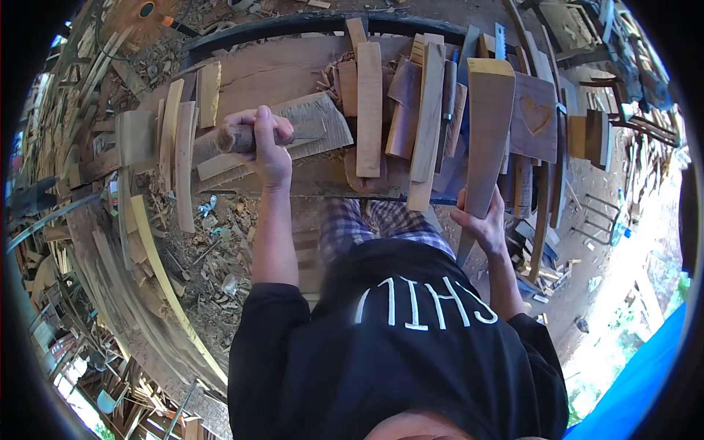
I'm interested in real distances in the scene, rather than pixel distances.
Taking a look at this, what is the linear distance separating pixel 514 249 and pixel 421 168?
1.31 metres

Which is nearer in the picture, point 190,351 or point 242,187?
point 242,187

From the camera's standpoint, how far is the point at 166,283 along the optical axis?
1.39 meters

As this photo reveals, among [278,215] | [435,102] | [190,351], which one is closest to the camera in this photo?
[278,215]

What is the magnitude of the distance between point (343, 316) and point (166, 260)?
6.645 ft

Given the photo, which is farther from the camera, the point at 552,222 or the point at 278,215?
the point at 552,222

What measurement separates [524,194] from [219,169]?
756 millimetres

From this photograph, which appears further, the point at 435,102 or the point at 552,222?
the point at 552,222

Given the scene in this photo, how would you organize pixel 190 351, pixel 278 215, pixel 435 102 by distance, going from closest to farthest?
pixel 278 215
pixel 435 102
pixel 190 351

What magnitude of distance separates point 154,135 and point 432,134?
771 mm

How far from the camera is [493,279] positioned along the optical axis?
1.082 feet

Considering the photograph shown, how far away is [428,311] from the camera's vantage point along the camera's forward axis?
0.23 m

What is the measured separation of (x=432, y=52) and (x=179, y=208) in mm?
699

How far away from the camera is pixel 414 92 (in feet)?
1.33

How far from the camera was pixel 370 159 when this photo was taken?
454mm

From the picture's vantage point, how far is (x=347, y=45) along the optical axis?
418mm

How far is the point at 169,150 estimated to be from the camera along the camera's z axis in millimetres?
426

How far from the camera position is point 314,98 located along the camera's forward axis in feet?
1.32

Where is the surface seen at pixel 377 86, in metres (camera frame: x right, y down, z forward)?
(0.053, -0.284, 0.417)

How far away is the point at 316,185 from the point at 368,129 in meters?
0.18

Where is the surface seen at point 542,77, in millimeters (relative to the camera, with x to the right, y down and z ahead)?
(569, -430, 381)

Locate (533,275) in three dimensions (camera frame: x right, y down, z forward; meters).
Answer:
(0.583, 0.175, 0.539)

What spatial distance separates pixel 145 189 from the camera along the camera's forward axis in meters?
1.26
